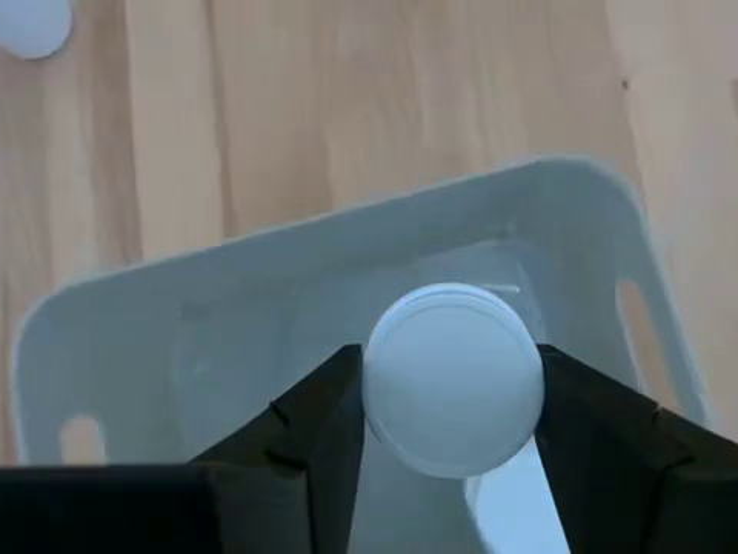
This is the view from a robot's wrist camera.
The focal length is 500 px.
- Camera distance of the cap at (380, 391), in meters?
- 0.094 m.
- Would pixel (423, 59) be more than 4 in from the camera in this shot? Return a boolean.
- True
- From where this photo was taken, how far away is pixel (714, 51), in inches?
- 8.7 in.
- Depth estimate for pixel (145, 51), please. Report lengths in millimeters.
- 257 mm.
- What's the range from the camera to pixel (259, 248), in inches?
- 6.4 in.
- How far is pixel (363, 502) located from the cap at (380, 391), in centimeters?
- 14.2 cm.
